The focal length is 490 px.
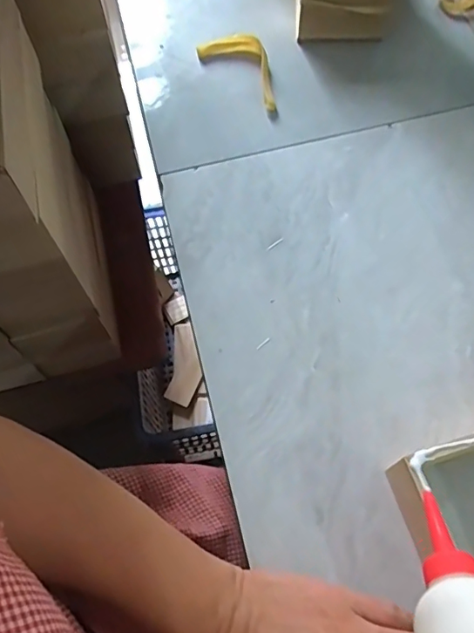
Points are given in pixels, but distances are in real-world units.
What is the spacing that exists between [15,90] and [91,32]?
253mm

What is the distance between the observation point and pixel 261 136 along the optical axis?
523mm

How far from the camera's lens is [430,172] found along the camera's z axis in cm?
49.2

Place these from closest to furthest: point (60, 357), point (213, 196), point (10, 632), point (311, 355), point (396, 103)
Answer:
point (10, 632) < point (311, 355) < point (213, 196) < point (396, 103) < point (60, 357)

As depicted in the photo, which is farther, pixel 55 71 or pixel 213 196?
pixel 55 71

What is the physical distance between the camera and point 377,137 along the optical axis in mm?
519

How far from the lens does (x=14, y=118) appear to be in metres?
0.376

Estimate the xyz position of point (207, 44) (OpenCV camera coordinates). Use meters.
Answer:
(-0.034, -0.318, 0.578)

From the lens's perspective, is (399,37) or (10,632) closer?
(10,632)

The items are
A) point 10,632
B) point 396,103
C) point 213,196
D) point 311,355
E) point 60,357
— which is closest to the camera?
point 10,632

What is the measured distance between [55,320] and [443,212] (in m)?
0.418

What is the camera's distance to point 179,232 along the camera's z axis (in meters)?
0.473

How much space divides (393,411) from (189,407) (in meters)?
0.720

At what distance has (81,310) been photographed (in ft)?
1.782

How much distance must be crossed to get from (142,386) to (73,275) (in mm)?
435

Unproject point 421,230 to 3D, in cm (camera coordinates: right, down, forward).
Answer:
(17.3, -8.1, 46.5)

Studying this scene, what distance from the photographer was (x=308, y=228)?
47.2 cm

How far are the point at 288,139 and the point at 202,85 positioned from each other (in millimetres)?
125

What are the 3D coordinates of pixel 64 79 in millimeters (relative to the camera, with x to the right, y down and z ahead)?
(-219, -301, 630)

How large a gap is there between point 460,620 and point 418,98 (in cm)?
52.2

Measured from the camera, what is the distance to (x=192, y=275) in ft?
1.469

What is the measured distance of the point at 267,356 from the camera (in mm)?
416

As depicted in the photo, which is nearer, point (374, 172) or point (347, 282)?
point (347, 282)
